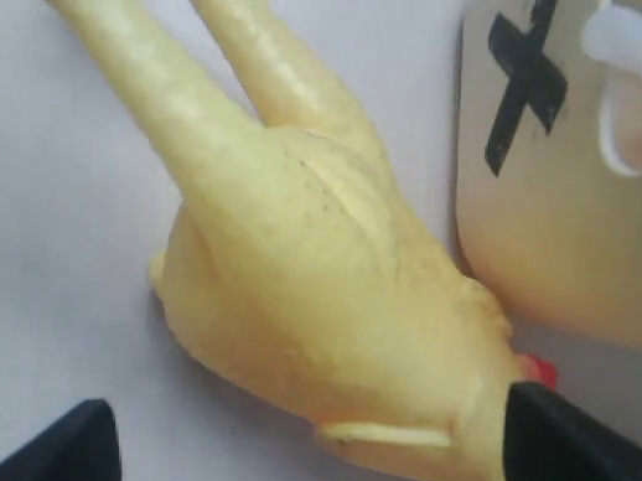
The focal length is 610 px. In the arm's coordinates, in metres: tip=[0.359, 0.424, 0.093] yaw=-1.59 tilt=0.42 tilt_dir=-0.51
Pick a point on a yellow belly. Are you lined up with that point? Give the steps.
Yellow belly: at (320, 311)
Going straight down, the gripper lands at: (276, 402)
Gap right in the picture ~ 0.005 m
Gap up in the picture ~ 0.025 m
Picture right, in the arm's axes = (cos(yaw), sin(yaw)) = (cos(-1.59), sin(-1.59)) = (-0.019, -1.000)
Picture up, in the arm's axes = (-sin(yaw), cos(yaw)) = (1.000, -0.019)
Move = gap right * picture right + gap up * picture up = 0.005 * (-0.019, -1.000) + 0.025 * (1.000, -0.019) = (0.025, -0.005) m
New position = tip + move = (0.359, 0.424) + (0.025, -0.005) = (0.384, 0.419) m
Distance to move = sqrt(0.025**2 + (-0.005)**2) = 0.025 m
Lined up (within 0.02 m)? 0.025 >= 0.02, so no
